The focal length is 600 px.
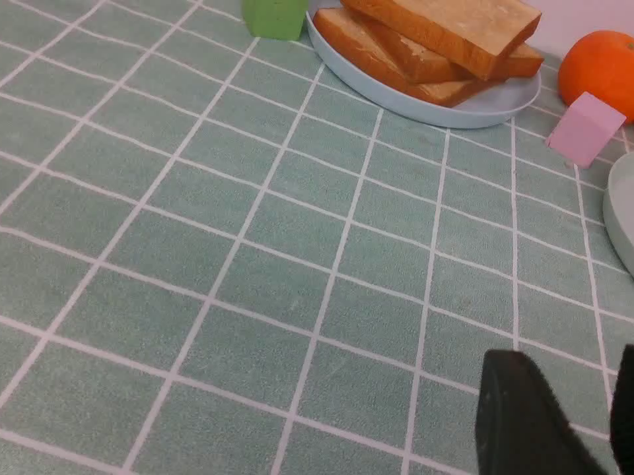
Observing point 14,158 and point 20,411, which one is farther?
point 14,158

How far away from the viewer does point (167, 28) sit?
420 mm

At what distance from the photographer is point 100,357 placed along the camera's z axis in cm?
23.2

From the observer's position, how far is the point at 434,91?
1.317 feet

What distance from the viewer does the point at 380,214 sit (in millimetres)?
342

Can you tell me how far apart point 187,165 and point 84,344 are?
123mm

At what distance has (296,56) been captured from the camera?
1.434 feet

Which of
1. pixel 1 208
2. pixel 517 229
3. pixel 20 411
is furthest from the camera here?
pixel 517 229

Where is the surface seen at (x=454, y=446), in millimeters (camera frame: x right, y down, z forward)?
(57, 87, 246)

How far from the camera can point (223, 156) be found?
0.340 meters

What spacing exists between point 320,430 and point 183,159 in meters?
0.168

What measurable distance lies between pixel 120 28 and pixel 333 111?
5.95 inches

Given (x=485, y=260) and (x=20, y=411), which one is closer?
(x=20, y=411)

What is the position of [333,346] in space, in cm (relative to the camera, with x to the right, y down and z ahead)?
(0.8, 4.9, 26.6)

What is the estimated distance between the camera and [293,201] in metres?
0.329

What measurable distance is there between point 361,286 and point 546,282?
0.388ft

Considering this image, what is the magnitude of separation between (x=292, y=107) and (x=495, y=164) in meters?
0.147

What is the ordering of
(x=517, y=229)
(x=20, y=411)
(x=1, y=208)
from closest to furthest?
(x=20, y=411) < (x=1, y=208) < (x=517, y=229)

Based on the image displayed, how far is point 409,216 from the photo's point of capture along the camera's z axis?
34.7 centimetres

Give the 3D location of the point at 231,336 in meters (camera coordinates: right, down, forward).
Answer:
(-0.036, 0.042, 0.255)

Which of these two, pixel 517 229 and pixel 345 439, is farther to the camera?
pixel 517 229

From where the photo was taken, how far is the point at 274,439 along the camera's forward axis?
22.7 centimetres

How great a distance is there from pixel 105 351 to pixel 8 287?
48 millimetres
